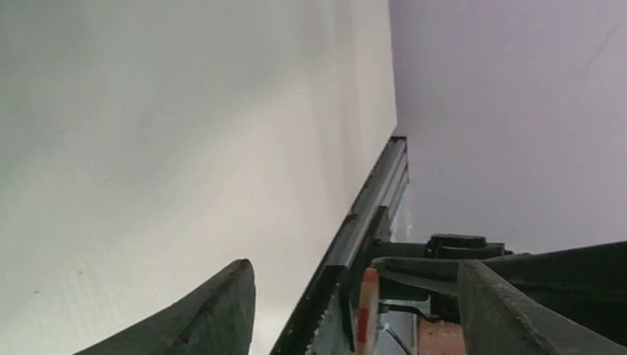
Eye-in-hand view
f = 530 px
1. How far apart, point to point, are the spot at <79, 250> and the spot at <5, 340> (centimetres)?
3.7 centimetres
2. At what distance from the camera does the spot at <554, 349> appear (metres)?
0.078 metres
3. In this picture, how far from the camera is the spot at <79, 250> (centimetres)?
18.9 centimetres
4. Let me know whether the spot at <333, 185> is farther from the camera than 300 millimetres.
Yep
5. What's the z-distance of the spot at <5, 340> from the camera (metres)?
0.161 metres
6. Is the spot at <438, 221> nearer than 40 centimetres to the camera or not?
Nope
